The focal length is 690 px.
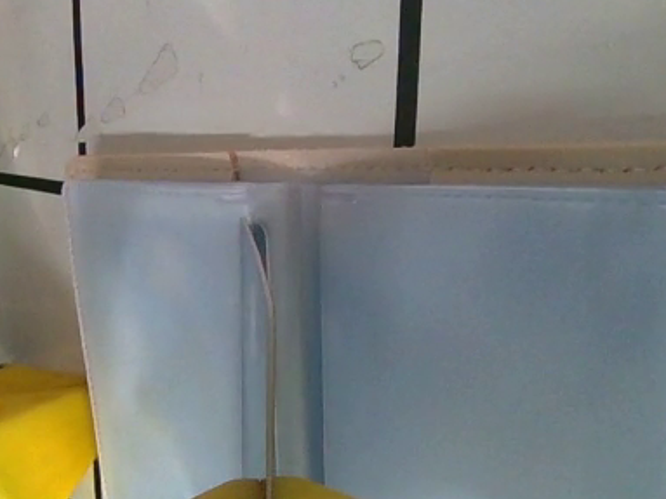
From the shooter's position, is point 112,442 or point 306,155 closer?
point 306,155

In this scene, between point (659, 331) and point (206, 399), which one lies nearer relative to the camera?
point (659, 331)

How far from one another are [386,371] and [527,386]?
2.3 cm

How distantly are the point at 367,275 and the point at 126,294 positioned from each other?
6.5 centimetres

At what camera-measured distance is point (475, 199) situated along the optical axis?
9.8 cm

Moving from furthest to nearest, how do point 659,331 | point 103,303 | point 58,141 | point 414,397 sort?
point 58,141 > point 103,303 > point 414,397 > point 659,331

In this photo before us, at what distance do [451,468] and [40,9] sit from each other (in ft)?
0.51

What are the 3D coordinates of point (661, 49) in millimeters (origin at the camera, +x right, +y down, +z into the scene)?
(38, -24, 86)

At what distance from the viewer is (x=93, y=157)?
17.0 centimetres

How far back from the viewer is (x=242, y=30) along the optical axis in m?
0.13

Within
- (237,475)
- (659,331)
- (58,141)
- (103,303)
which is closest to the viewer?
(659,331)

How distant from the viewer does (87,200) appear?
0.502ft

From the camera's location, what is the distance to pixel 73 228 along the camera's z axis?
0.522ft

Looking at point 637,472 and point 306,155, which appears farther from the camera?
point 306,155

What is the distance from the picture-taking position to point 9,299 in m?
0.22

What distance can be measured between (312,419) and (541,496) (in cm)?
4.1

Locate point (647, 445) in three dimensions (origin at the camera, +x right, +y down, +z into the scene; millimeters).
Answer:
(37, 24, 86)

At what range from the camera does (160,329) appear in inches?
5.62

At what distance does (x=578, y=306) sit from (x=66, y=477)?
132 mm

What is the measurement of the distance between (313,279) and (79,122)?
92 mm

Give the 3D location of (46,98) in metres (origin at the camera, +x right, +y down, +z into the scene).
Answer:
(-0.079, -0.042, 0.183)

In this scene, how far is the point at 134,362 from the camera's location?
151 mm

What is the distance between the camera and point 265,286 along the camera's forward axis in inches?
4.79
